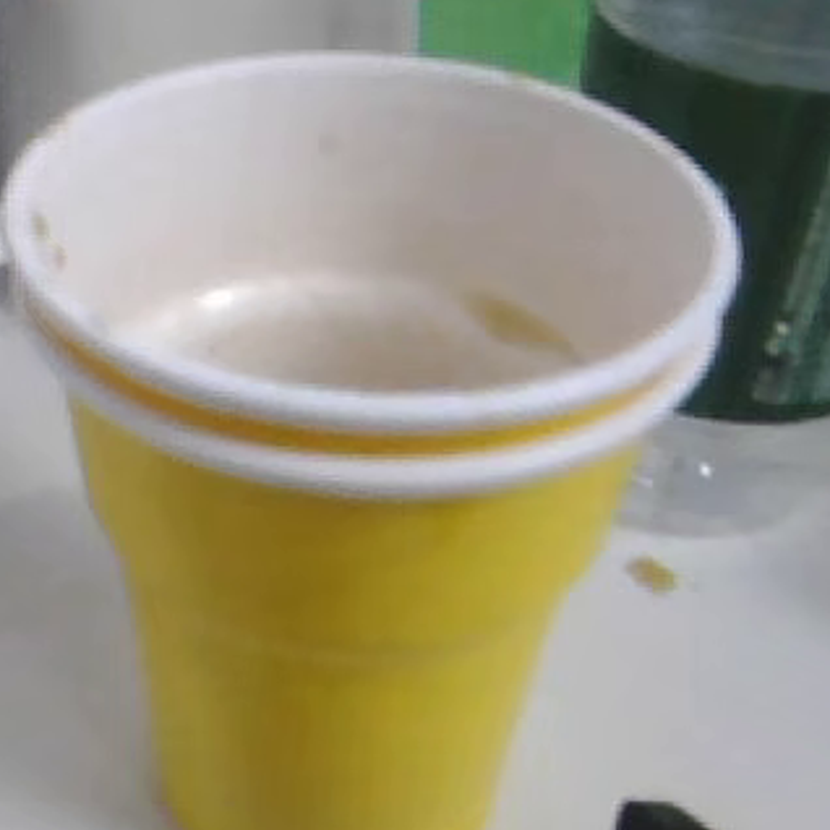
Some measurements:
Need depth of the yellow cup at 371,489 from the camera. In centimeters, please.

~10.8 centimeters.

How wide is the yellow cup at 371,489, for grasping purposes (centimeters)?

~6.0 centimeters.

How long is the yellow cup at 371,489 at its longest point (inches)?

~3.4 inches.

